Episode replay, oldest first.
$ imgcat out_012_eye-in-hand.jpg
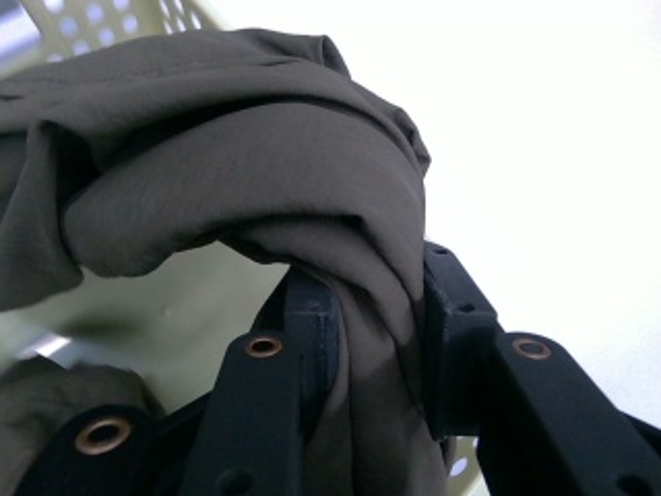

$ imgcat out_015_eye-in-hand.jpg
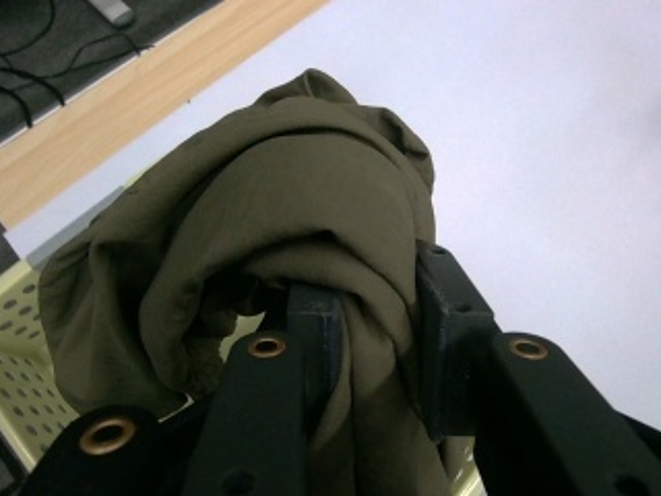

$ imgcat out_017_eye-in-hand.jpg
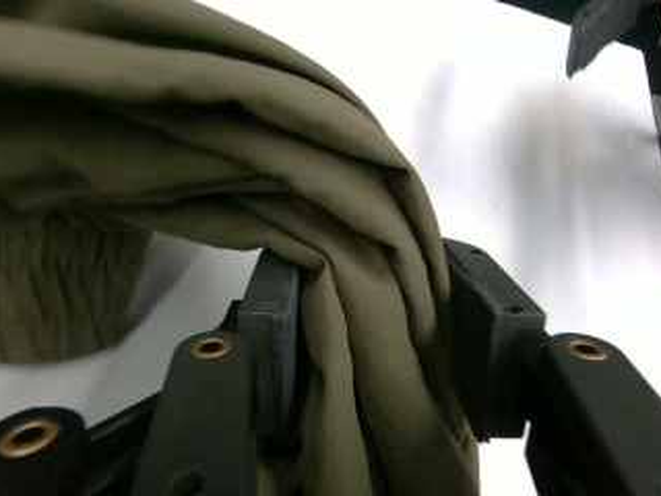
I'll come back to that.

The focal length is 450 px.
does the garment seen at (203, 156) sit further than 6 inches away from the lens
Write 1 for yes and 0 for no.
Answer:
0
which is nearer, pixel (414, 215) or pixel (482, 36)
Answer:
Pixel (414, 215).
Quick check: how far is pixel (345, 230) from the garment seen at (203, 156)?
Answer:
1.3 inches.
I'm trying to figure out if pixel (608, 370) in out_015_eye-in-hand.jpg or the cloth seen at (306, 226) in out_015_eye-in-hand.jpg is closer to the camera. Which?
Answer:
The cloth seen at (306, 226) in out_015_eye-in-hand.jpg.
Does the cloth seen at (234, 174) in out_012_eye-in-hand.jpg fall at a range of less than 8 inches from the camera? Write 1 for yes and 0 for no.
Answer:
1
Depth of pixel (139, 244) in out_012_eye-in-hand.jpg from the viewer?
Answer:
3.7 inches.
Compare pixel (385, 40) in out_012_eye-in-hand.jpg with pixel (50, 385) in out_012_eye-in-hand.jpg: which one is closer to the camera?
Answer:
Pixel (50, 385) in out_012_eye-in-hand.jpg.
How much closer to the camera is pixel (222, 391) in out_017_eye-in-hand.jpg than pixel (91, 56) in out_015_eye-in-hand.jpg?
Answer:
49.8 inches.
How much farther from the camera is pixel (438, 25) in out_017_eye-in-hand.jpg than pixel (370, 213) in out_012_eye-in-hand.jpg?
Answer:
9.6 inches.
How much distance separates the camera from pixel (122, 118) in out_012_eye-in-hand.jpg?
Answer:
3.5 inches.
